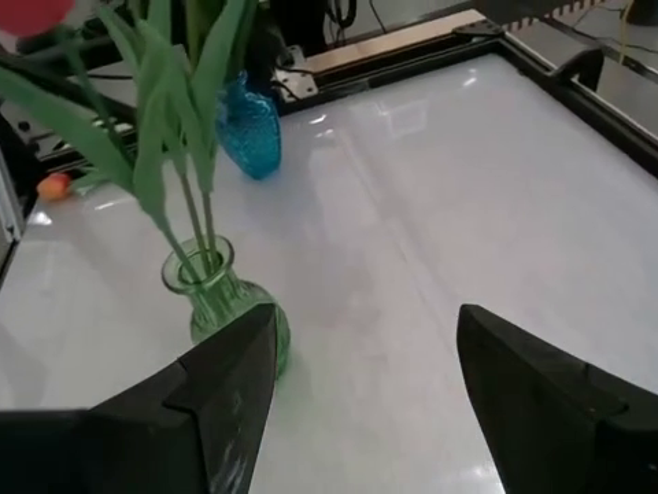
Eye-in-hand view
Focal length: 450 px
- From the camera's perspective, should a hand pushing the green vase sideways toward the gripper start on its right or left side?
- Left.
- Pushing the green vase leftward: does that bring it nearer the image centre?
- No.
